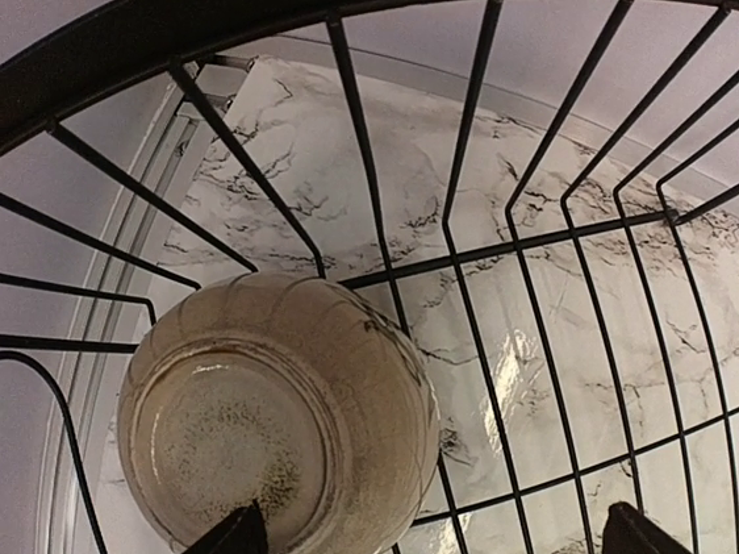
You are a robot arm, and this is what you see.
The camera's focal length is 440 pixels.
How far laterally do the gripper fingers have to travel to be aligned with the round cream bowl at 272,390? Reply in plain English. The side offset from the fingertips to the round cream bowl at 272,390 works out to 39mm to the left.
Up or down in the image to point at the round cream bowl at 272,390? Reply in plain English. In the camera picture, the vertical way to aim at the round cream bowl at 272,390 is up.
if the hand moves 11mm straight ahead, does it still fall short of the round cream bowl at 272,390 Yes.
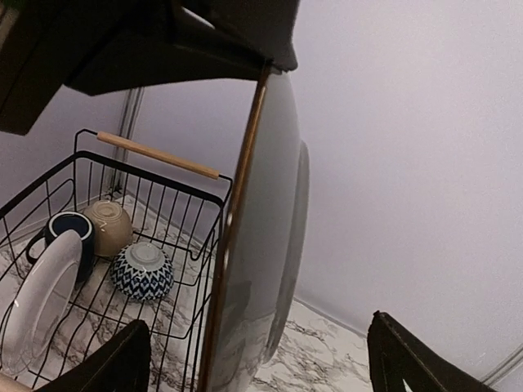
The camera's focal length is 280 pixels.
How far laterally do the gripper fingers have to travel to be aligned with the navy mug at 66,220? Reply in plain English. The side offset from the fingertips to the navy mug at 66,220 works out to 294mm to the left.
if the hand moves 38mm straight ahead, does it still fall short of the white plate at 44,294 Yes.
